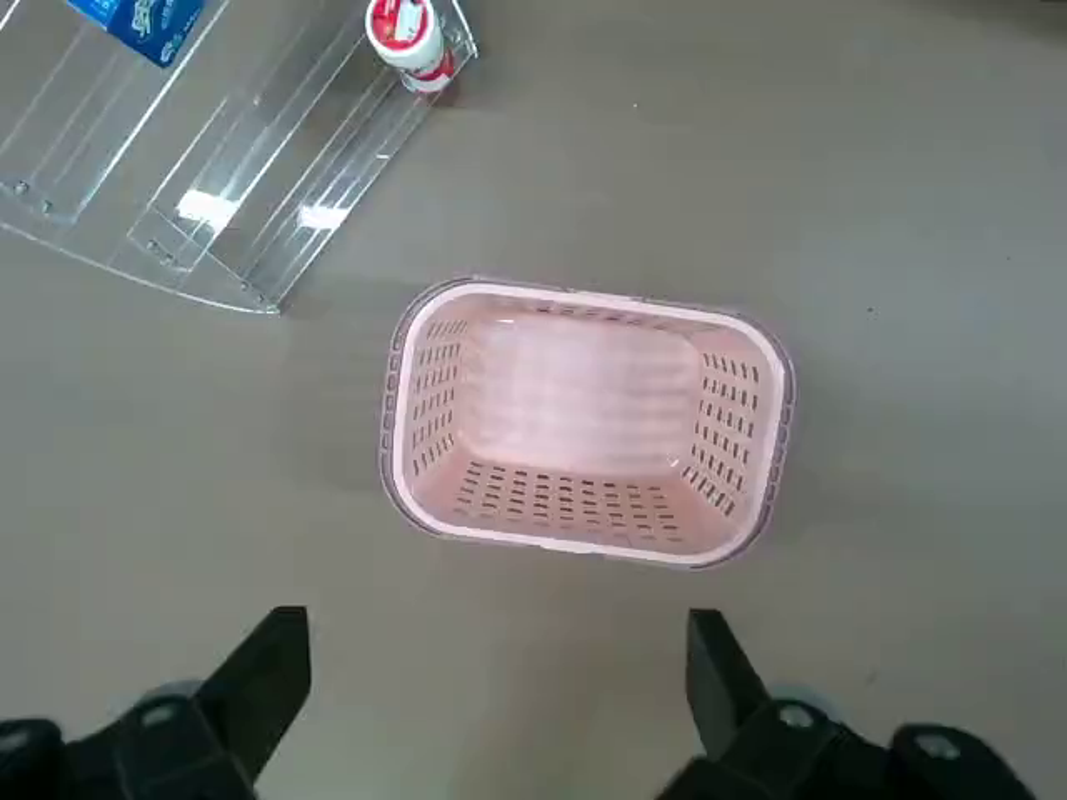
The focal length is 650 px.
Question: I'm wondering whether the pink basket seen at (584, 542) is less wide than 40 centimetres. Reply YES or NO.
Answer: YES.

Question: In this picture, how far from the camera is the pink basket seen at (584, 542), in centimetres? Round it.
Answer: 50 centimetres.

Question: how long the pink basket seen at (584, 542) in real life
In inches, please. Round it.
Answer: 12 inches.

